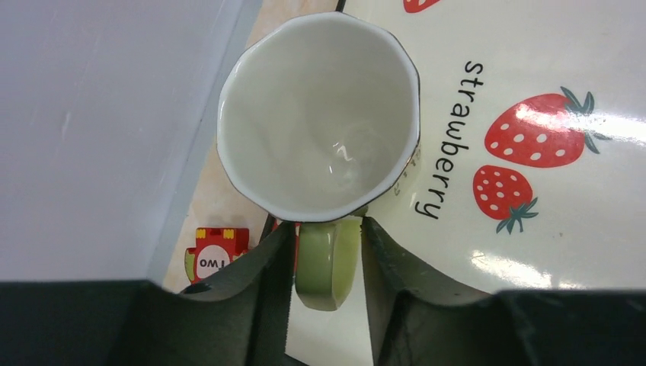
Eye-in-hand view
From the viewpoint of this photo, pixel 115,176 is 25.2 cm away.
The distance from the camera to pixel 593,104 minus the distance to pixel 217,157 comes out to -8.1 cm.
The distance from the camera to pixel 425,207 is 21.7 cm.
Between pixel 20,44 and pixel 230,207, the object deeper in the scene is pixel 230,207.
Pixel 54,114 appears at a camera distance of 20.4 cm.
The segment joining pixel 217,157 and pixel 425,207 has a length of 17.1 cm.
